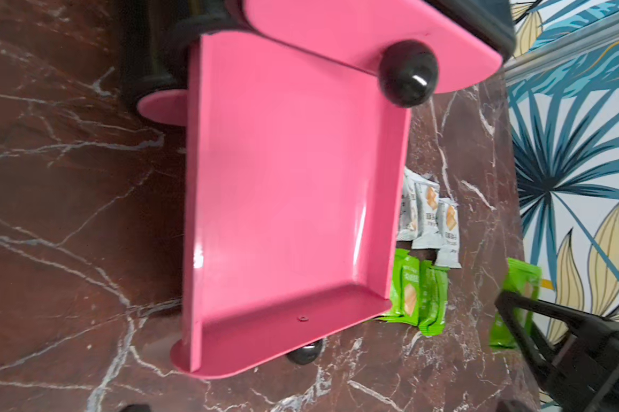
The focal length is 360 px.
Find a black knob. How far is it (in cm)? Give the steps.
Location: (407, 71)
Endpoints: (378, 78), (438, 68)
Span in pixels = √((438 - 378)² + (78 - 68)²) = 61 px
True span ≈ 2.9 cm
Depth = focal length × true span / span in pixels = 360 × 2.9 / 61 = 17.1 cm
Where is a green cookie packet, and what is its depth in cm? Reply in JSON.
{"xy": [432, 274], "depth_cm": 42.5}
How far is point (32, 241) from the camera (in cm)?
19.0
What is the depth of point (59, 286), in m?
0.195
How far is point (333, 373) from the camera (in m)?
0.322
